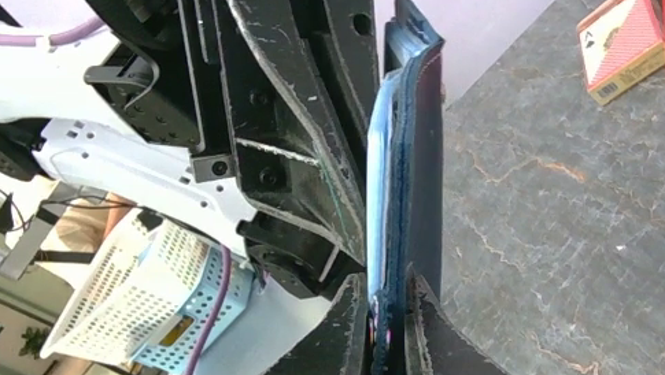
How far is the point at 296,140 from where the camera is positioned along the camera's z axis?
20.9 centimetres

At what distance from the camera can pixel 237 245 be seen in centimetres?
50.4

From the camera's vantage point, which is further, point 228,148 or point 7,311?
point 7,311

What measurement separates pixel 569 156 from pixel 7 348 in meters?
5.96

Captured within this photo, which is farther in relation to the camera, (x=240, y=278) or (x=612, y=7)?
(x=240, y=278)

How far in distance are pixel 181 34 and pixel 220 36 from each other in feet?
0.39

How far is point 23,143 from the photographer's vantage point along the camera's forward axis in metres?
0.51

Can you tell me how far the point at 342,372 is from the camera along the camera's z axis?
0.275 feet

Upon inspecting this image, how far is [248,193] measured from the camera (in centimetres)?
22.9

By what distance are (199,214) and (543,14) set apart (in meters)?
0.42

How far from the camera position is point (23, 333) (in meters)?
5.54

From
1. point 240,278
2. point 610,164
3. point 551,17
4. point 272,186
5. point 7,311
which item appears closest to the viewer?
point 272,186

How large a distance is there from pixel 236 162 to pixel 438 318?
0.14m

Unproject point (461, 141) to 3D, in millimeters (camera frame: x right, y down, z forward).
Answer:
(139, -49, 627)

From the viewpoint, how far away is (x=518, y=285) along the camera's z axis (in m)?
0.41

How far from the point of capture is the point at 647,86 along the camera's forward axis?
42.2 cm

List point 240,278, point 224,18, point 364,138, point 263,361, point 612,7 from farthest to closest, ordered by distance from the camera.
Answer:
point 240,278 → point 263,361 → point 612,7 → point 224,18 → point 364,138

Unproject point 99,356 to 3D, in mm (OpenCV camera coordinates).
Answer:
(-347, 255, 913)

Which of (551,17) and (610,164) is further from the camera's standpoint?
(551,17)

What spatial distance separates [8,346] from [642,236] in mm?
6057

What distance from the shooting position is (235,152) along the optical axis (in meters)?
0.23

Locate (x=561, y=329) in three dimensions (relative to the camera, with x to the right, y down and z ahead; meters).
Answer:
(0.144, 0.089, 0.356)
